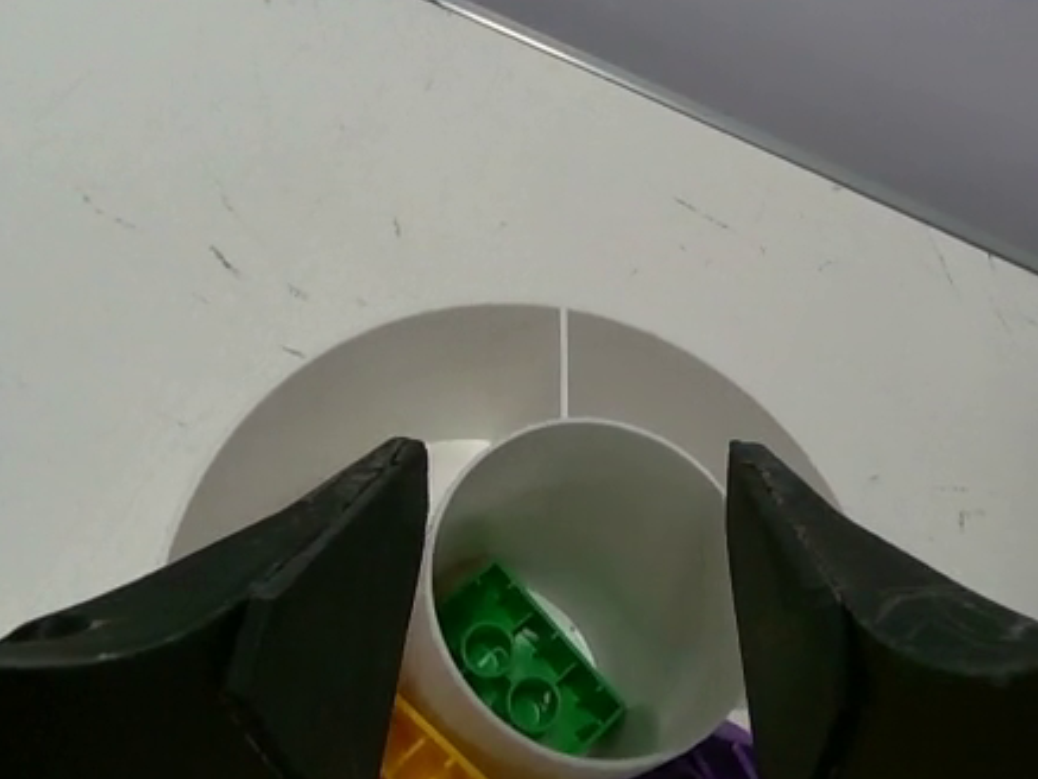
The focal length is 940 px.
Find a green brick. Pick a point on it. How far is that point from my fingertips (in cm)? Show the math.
Where the fingertips would meet: at (573, 458), depth ≈ 14.9 cm
Green brick: at (585, 711), depth ≈ 18.2 cm
Ahead = object depth - fingertip depth = 18.2 - 14.9 = 3.3 cm
Right of the fingertips ≈ 0.1 cm
Down from the fingertips ≈ 5.3 cm
Straight-line distance = √(ahead² + right² + down²) = √(3.3² + 0.1² + 5.3²) = 6.2 cm
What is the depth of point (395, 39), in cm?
38.6
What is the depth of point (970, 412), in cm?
37.8
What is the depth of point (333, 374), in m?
0.20
